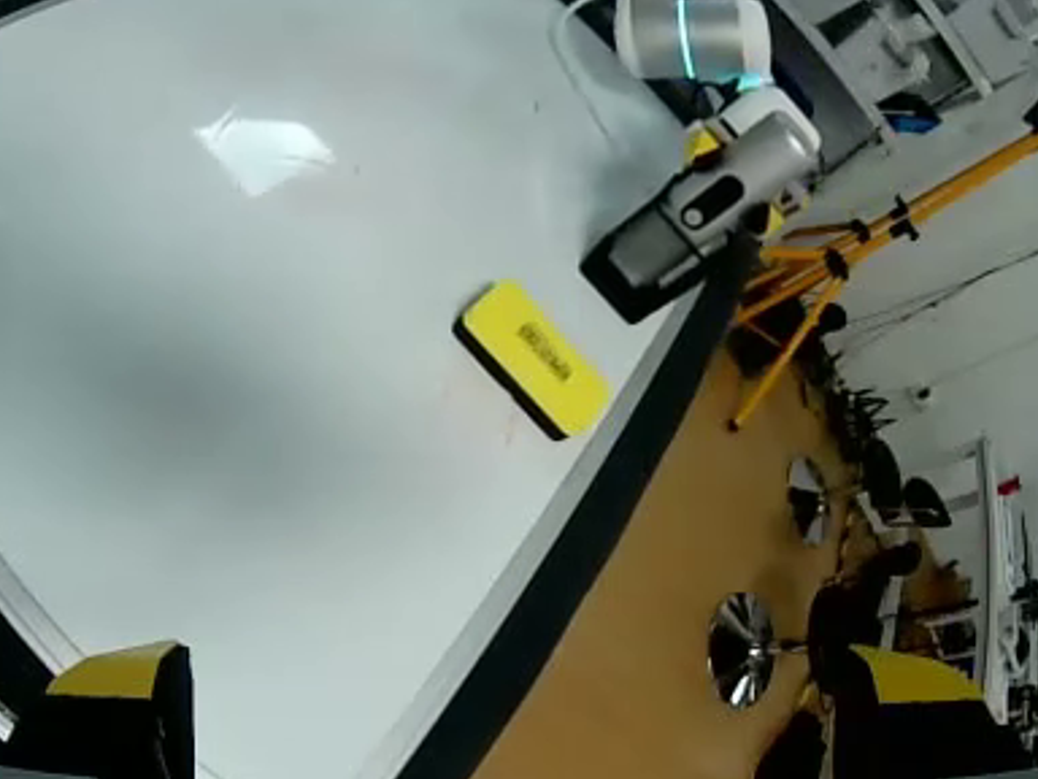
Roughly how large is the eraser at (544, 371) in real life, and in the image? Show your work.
Physical span ≈ 11.4 cm
Edge pixels: (476, 297), (593, 425)
Apparent span = √((593 − 476)² + (425 − 297)²) = 173 px
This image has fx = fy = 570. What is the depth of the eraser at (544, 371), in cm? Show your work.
Depth = focal length × physical span / apparent span = 570 × 11.4 / 173 = 37.6 cm
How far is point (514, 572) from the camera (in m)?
0.338
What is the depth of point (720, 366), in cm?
199.5
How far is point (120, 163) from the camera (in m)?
0.269
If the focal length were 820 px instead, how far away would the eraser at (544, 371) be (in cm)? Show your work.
Depth = focal length × physical span / apparent span = 820 × 11.4 / 173 = 54.0 cm
